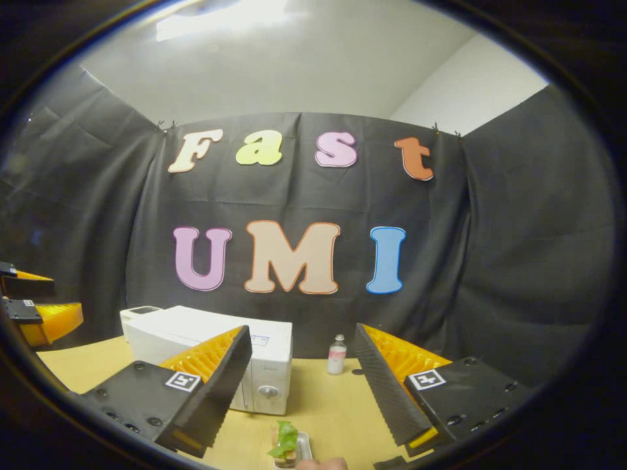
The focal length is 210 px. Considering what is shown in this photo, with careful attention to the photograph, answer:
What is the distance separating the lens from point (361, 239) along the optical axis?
2.759ft

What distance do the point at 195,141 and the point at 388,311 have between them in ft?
4.531

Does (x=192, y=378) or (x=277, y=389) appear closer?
(x=192, y=378)

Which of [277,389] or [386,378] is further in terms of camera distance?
[277,389]

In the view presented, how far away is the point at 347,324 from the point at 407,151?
0.964 meters

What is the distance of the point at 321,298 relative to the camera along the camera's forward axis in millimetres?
792

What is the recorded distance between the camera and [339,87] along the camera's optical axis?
5.988ft

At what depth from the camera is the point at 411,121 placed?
174.3cm

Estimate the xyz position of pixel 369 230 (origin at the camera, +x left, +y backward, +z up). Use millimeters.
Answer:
(-232, -847, 21)

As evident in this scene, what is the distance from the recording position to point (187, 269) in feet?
2.556

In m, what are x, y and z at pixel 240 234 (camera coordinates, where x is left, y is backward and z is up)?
(0.300, -0.826, 0.002)

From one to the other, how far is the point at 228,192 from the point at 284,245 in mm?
378

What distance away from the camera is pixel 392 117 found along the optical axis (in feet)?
7.005

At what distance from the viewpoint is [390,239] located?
0.842 metres

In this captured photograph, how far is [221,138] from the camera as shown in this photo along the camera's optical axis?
0.936 metres

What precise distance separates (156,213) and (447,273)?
1.454 metres

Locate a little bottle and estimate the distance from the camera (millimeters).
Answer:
[336,354], 625 millimeters

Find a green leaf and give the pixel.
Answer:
[287, 444]

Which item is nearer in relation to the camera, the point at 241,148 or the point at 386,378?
the point at 386,378
